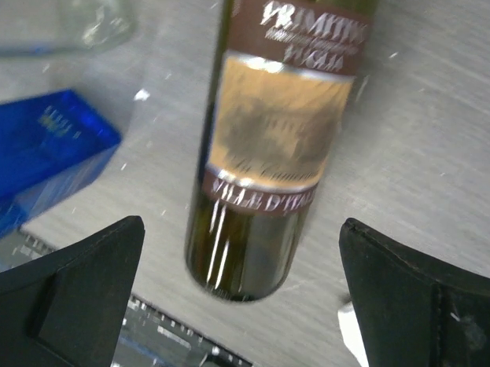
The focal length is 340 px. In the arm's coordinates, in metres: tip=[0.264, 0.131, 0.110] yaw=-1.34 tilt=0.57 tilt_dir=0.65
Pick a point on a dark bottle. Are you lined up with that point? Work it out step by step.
Dark bottle: pixel (294, 32)
Where the gripper would land: (252, 200)
Offset right in the picture ≈ 0.018 m
Offset up in the picture ≈ 0.079 m
Picture right, in the arm's axes = (cos(yaw), sin(yaw)) = (cos(-1.34), sin(-1.34)) = (0.229, -0.973)
Picture up, in the arm's axes = (-sin(yaw), cos(yaw)) = (0.973, 0.229)
Move = offset right * picture right + offset up * picture up = 0.018 * (0.229, -0.973) + 0.079 * (0.973, 0.229) = (0.081, 0.001) m
New position = tip + move = (0.264, 0.131) + (0.081, 0.001) = (0.345, 0.132) m
Distance to move = sqrt(0.081^2 + 0.001^2) = 0.081 m
Lined up (within 0.02 m)? 0.081 >= 0.02, so no
